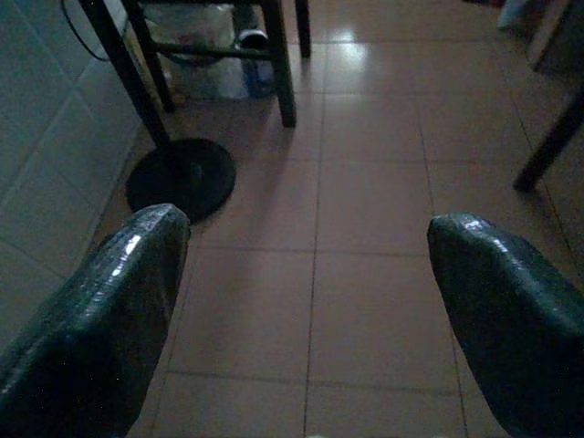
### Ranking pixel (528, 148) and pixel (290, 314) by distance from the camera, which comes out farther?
Pixel (528, 148).

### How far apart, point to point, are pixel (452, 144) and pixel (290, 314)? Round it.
Approx. 61 centimetres.

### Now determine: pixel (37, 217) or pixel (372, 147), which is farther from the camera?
Pixel (372, 147).

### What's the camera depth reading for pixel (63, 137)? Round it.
Approx. 81 centimetres.

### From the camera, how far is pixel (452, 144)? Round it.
Approx. 97 centimetres.

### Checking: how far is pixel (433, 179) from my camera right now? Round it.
Approx. 92 centimetres.

